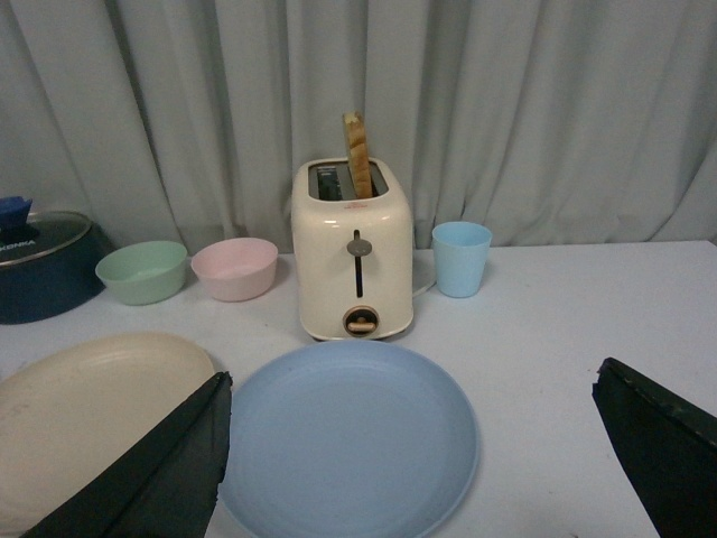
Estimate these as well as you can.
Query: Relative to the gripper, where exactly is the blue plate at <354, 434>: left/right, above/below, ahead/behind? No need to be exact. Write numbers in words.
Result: left: one centimetre; down: twenty-five centimetres; forward: twenty centimetres
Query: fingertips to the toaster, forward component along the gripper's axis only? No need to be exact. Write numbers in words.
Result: thirty-two centimetres
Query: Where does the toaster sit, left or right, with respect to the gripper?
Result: left
